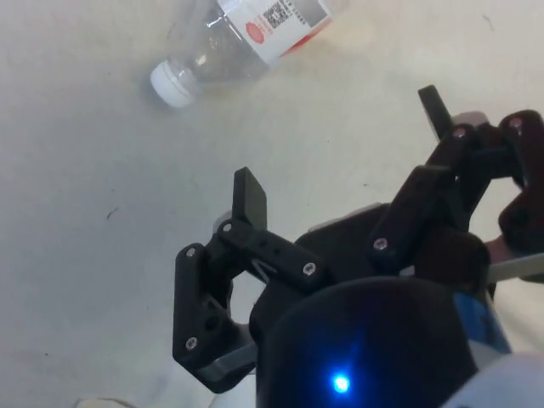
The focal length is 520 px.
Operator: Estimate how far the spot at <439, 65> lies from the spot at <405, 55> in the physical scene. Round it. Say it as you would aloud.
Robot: Three centimetres
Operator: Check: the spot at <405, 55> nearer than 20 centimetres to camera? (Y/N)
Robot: N
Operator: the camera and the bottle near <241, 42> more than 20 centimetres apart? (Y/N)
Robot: Y
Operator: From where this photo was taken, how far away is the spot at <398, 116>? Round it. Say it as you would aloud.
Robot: Forty-two centimetres
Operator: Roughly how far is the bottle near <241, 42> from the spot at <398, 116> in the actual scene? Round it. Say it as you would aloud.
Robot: Seventeen centimetres
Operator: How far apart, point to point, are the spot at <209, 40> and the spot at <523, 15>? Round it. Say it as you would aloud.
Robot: Twenty-three centimetres
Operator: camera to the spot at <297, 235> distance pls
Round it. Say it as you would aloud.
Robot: Forty-nine centimetres
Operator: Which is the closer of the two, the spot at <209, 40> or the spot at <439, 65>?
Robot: The spot at <209, 40>
